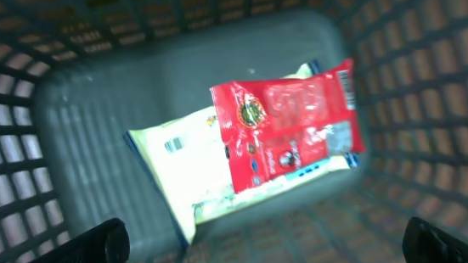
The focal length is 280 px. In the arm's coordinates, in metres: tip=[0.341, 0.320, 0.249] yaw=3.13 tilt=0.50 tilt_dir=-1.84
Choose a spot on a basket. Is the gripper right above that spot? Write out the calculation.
Basket: at (436, 109)
Spot straight below the gripper: (239, 172)
Error right in the image ≈ 0.161 m
Error up in the image ≈ 0.061 m
Image right, in the arm's axes = (cos(yaw), sin(yaw)) = (cos(3.13), sin(3.13)) = (-1.000, 0.012)
Image up, in the arm's axes = (-sin(yaw), cos(yaw)) = (-0.012, -1.000)
Move = error right · image right + error up · image up = 0.161 · (-1.000, 0.012) + 0.061 · (-0.012, -1.000) = (-0.162, -0.059) m
New position = tip + move = (0.341, 0.320) + (-0.162, -0.059) = (0.179, 0.261) m
Length of the move = √((-0.162)² + (-0.059)²) = 0.172 m
Lined up (within 0.02 m)? 0.172 ≥ 0.02, so no
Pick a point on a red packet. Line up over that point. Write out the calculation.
Red packet: at (286, 121)
Spot straight below the gripper: (239, 172)
Error right in the image ≈ 0.047 m
Error up in the image ≈ 0.054 m
Image right, in the arm's axes = (cos(yaw), sin(yaw)) = (cos(3.13), sin(3.13)) = (-1.000, 0.012)
Image up, in the arm's axes = (-sin(yaw), cos(yaw)) = (-0.012, -1.000)
Move = error right · image right + error up · image up = 0.047 · (-1.000, 0.012) + 0.054 · (-0.012, -1.000) = (-0.048, -0.053) m
New position = tip + move = (0.341, 0.320) + (-0.048, -0.053) = (0.293, 0.267) m
Length of the move = √((-0.048)² + (-0.053)²) = 0.072 m
Lined up before moving (within 0.02 m)? 0.072 ≥ 0.02, so no
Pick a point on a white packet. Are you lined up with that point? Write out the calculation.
White packet: at (185, 165)
Spot straight below the gripper: (239, 172)
Error right in the image ≈ -0.055 m
Error up in the image ≈ 0.006 m
Image right, in the arm's axes = (cos(yaw), sin(yaw)) = (cos(3.13), sin(3.13)) = (-1.000, 0.012)
Image up, in the arm's axes = (-sin(yaw), cos(yaw)) = (-0.012, -1.000)
Move = error right · image right + error up · image up = -0.055 · (-1.000, 0.012) + 0.006 · (-0.012, -1.000) = (0.055, -0.007) m
New position = tip + move = (0.341, 0.320) + (0.055, -0.007) = (0.396, 0.313) m
Length of the move = √(0.055² + (-0.007)²) = 0.055 m
Lined up (within 0.02 m)? 0.055 ≥ 0.02, so no
